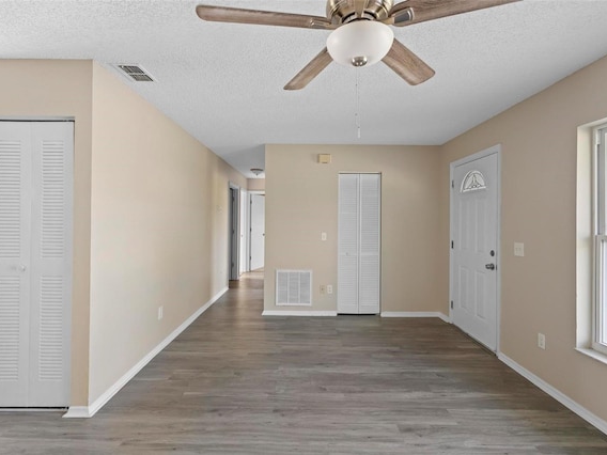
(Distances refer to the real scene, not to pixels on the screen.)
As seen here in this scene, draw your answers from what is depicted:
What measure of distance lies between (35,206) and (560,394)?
13.0ft

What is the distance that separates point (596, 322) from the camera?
2324mm

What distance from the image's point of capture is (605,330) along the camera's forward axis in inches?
90.7

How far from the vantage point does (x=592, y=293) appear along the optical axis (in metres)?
2.36

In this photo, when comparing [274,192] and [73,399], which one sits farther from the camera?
[274,192]

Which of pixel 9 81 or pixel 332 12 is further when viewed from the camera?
pixel 9 81

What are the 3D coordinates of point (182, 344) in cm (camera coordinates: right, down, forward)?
(-128, 123, 354)

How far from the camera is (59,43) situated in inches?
79.5

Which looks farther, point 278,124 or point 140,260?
point 278,124

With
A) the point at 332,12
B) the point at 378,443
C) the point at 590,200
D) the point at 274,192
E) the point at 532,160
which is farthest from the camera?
the point at 274,192

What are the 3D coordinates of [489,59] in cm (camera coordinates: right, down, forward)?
(121, -110, 219)

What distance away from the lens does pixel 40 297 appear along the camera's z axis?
89.1 inches

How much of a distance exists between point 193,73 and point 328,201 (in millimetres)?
2639

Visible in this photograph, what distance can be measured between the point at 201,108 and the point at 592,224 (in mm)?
3274

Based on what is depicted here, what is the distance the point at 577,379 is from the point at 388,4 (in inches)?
106

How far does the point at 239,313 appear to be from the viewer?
15.5ft

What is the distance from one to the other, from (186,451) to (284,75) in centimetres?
250

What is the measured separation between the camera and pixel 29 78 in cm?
223

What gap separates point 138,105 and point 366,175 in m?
2.96

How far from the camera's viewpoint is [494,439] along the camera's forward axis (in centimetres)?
205

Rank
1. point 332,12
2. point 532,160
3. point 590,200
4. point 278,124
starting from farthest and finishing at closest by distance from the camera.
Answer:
point 278,124, point 532,160, point 590,200, point 332,12

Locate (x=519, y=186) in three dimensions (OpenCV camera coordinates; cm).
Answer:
(192, -37, 299)

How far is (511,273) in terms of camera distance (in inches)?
122
